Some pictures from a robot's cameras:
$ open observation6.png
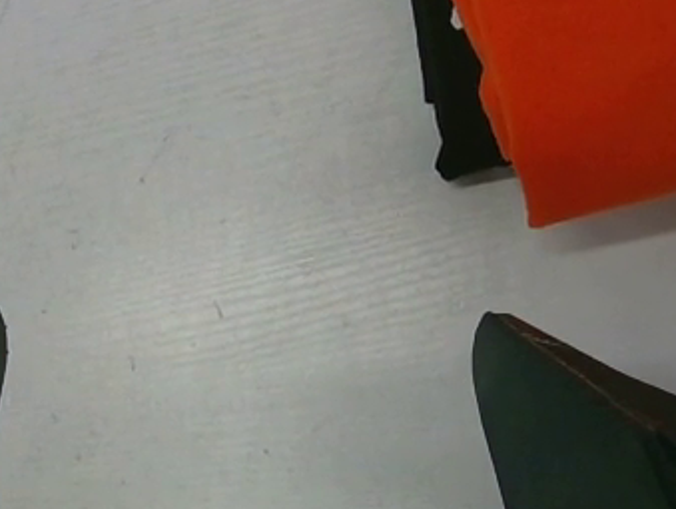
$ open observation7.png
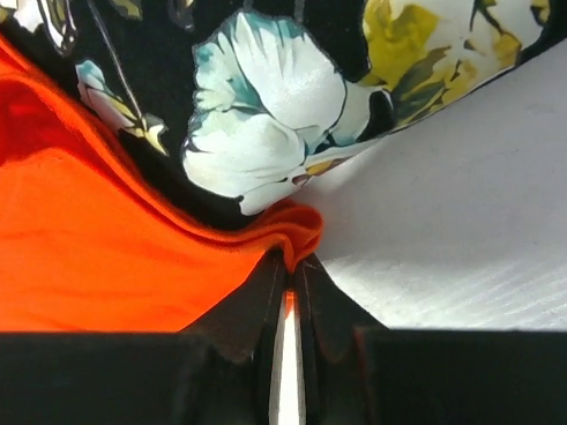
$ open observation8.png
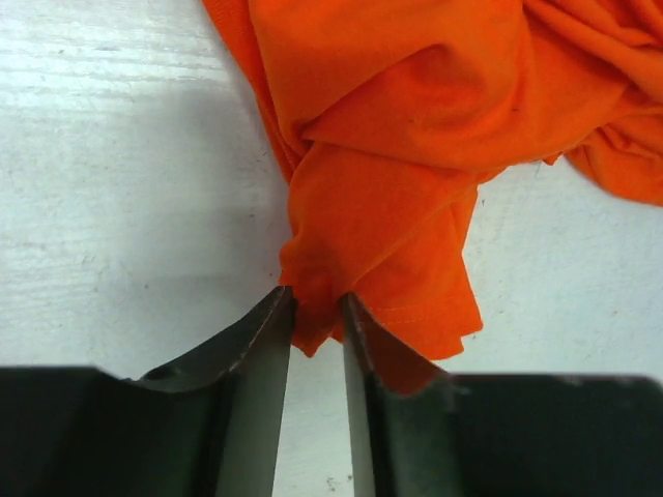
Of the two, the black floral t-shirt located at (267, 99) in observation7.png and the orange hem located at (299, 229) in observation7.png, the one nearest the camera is the black floral t-shirt.
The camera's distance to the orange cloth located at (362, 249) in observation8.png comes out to 5.5 in.
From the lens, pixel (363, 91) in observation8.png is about 5.0 in away.
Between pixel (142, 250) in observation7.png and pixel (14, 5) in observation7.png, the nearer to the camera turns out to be pixel (14, 5) in observation7.png.
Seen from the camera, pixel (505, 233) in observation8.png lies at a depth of 8.0 in.
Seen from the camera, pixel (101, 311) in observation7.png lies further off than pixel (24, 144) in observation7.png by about 2.1 in.
